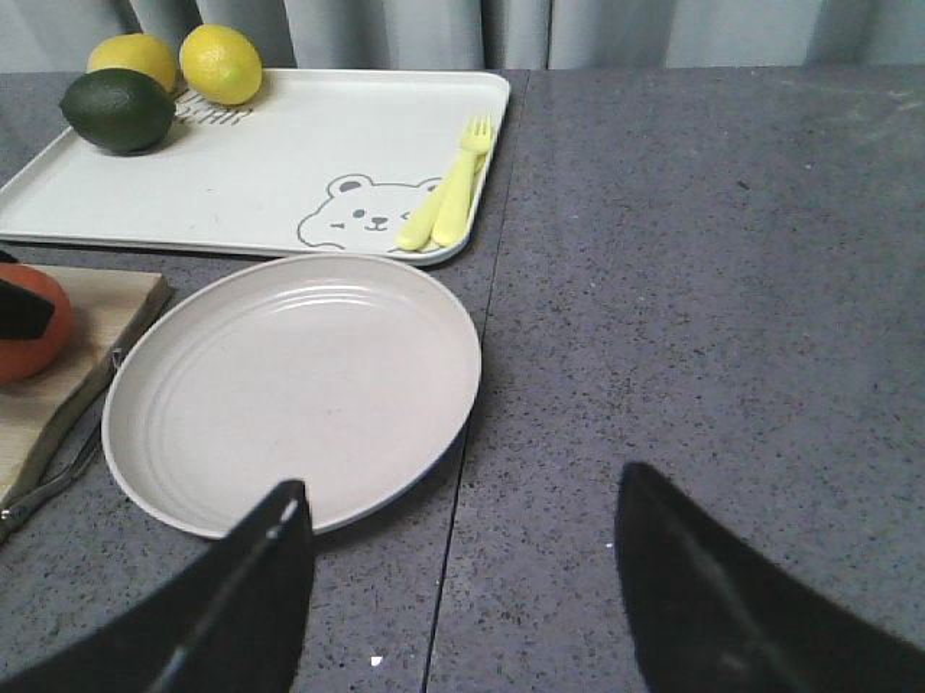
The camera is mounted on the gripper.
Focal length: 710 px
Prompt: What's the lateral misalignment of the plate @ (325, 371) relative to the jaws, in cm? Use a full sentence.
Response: Lining my fingers up with the plate @ (325, 371) takes a sideways move of 7.7 cm left.

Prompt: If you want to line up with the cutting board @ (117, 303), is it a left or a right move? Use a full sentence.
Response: Compared with the jaws, the cutting board is off to the left.

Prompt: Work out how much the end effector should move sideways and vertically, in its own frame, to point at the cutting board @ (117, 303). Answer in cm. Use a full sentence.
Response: To center the cutting board @ (117, 303) on the tool axis, the gripper moves 21.6 cm left and 7.1 cm down.

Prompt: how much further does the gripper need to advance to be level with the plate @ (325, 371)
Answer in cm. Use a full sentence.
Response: The approach depth from the fingertips to the plate @ (325, 371) is about 27.4 cm.

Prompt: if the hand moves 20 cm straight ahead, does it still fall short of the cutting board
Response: yes

